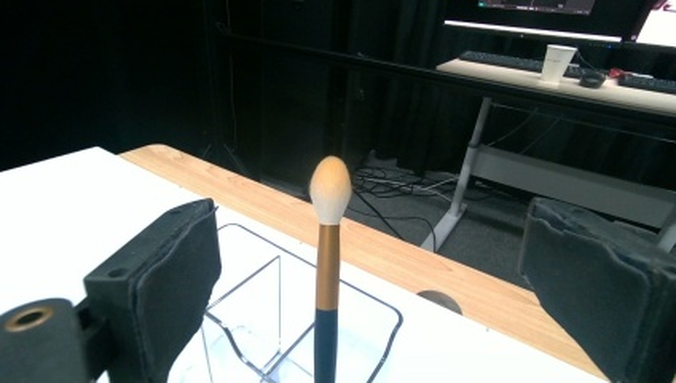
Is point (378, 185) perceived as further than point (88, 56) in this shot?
Yes

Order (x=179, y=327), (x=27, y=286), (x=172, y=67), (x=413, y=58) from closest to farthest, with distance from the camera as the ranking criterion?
(x=179, y=327)
(x=27, y=286)
(x=172, y=67)
(x=413, y=58)

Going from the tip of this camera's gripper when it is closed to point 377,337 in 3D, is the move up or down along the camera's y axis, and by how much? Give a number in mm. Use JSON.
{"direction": "down", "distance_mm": 74}

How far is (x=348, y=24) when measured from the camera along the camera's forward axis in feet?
5.102

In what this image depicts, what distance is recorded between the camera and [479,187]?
2.095 m

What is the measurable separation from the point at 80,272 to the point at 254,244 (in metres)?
0.206

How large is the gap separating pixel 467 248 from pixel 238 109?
3.893ft

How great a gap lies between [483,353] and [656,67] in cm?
158.9

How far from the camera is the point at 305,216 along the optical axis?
455mm

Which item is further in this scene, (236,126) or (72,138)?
(236,126)

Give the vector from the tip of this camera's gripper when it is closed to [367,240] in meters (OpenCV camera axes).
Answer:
(0.028, 0.054, 0.317)

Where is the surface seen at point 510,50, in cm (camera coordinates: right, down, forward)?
(83.2, -67.6, 165.1)

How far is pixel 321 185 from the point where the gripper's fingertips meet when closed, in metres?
0.071

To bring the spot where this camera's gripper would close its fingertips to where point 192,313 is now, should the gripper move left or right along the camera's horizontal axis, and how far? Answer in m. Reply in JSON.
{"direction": "left", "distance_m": 0.041}

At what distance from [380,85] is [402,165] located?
515 mm

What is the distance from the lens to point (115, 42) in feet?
3.677

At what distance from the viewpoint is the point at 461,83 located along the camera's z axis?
3.060ft

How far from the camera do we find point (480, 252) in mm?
1561

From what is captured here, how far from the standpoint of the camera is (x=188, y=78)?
137.9 centimetres

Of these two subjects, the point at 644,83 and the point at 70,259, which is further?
the point at 644,83

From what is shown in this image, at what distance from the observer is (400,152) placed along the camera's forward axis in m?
2.199

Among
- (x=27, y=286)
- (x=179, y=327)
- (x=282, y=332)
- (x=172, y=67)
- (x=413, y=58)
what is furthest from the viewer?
(x=413, y=58)

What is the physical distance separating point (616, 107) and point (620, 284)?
0.982 metres

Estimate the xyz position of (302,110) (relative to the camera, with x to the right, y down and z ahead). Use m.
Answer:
(-0.161, -0.366, 1.580)

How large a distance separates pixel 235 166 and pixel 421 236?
2.973 ft

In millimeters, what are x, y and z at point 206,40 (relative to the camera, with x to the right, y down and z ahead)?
(-476, -547, 1254)

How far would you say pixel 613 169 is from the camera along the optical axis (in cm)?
156.4
